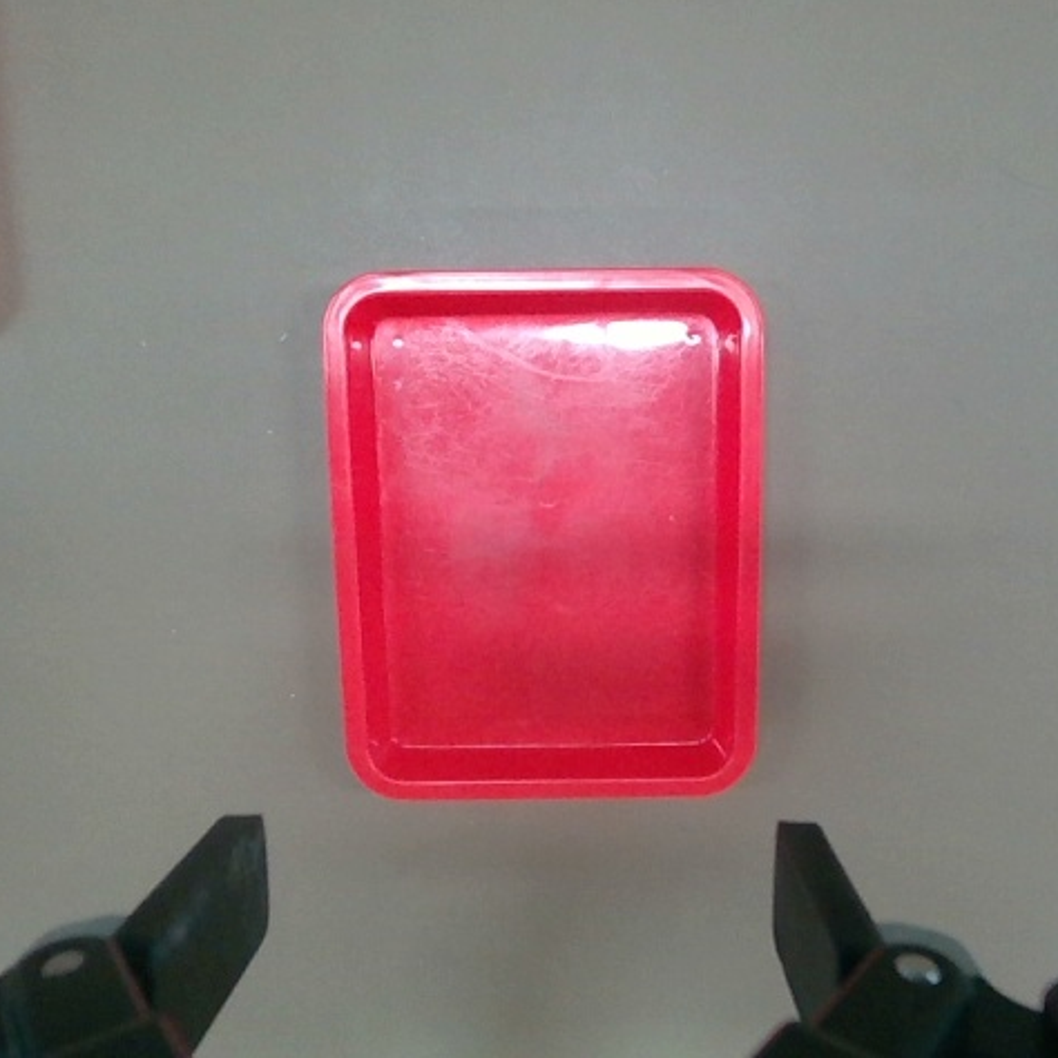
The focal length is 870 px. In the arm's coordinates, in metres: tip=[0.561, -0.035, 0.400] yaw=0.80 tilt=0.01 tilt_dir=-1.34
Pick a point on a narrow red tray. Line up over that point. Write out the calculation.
Narrow red tray: at (541, 530)
Going straight down, the gripper lands at: (566, 541)
Offset right in the picture: about -0.016 m
Offset up in the picture: about 0.008 m
Picture right, in the arm's axes = (cos(yaw), sin(yaw)) = (cos(0.80), sin(0.80)) = (0.697, 0.717)
Picture up, in the arm's axes = (-sin(yaw), cos(yaw)) = (-0.717, 0.697)
Move = offset right * picture right + offset up * picture up = -0.016 * (0.697, 0.717) + 0.008 * (-0.717, 0.697) = (-0.017, -0.006) m
New position = tip + move = (0.561, -0.035) + (-0.017, -0.006) = (0.544, -0.041) m
Length of the move = sqrt((-0.017)^2 + (-0.006)^2) = 0.018 m
Lined up to begin with (within 0.02 m)? 0.018 < 0.02, so yes
